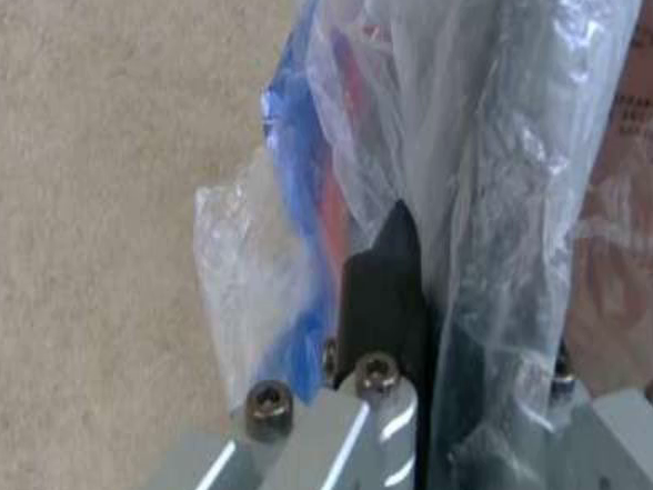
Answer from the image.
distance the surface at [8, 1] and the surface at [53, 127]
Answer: 7.0cm
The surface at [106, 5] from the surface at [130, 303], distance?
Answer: 16.5cm
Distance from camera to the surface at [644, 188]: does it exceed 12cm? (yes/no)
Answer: yes
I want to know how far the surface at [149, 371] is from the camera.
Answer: 42.4cm
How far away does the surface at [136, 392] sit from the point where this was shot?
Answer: 42.2cm
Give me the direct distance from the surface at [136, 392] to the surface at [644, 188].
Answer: 36.1cm
